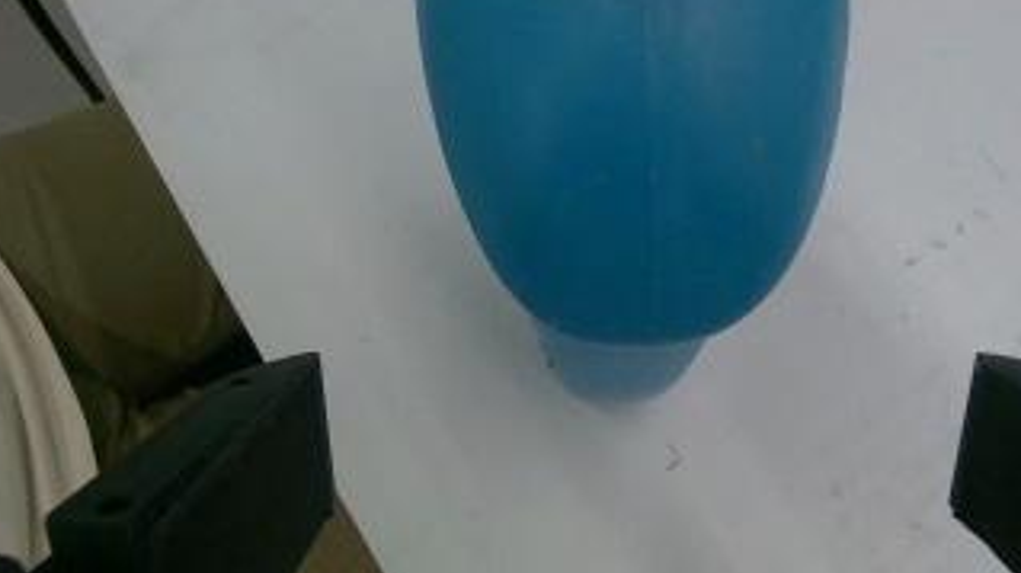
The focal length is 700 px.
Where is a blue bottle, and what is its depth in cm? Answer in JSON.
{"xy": [635, 152], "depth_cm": 7.5}
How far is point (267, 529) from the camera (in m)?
0.08
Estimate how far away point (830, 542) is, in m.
0.23
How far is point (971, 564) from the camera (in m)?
0.22
